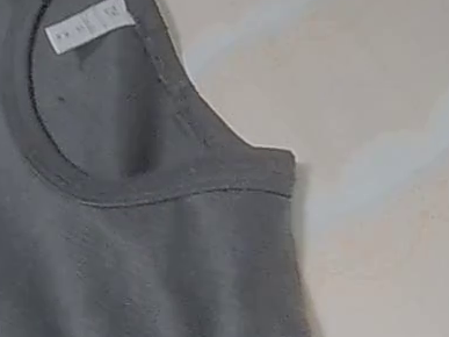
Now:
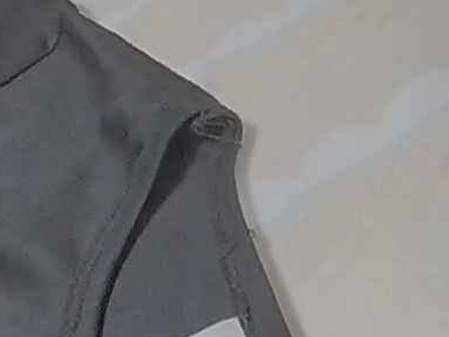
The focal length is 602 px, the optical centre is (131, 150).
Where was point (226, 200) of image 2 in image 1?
out of view
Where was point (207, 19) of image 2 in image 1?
out of view
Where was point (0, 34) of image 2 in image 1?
out of view
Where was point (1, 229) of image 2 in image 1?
out of view
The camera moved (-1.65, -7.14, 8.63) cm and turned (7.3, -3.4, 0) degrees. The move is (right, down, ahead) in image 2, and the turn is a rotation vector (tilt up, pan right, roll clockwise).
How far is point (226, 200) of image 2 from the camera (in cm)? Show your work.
Match in image 1: out of view, so can't triangulate
Depth: about 18.0 cm
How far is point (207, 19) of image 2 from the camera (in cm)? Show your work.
Match in image 1: out of view, so can't triangulate
Depth: about 26.1 cm
